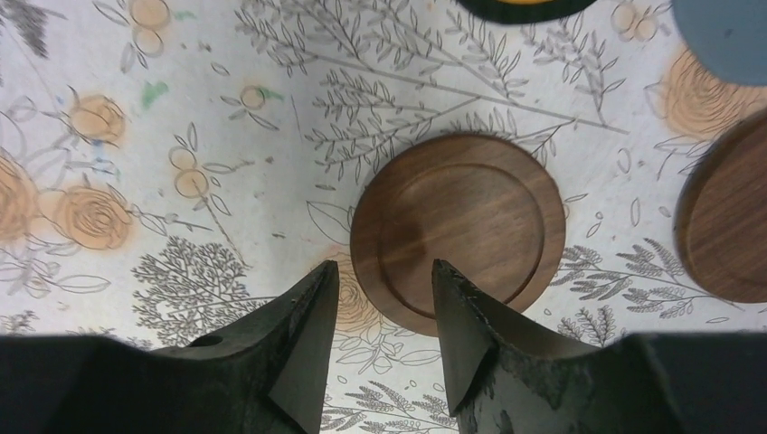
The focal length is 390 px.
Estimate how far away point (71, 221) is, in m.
0.154
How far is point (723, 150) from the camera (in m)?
0.157
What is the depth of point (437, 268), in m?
0.140
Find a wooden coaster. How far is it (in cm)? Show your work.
Pixel: (459, 205)
Endpoints: (351, 259), (561, 202)
Apparent size = sqrt((561 - 351)^2 + (259 - 202)^2) = 218 px
Physical size: about 9.0 cm
Distance from the camera = focal length * physical size / apparent size = 390 * 9.0 / 218 = 16.1 cm
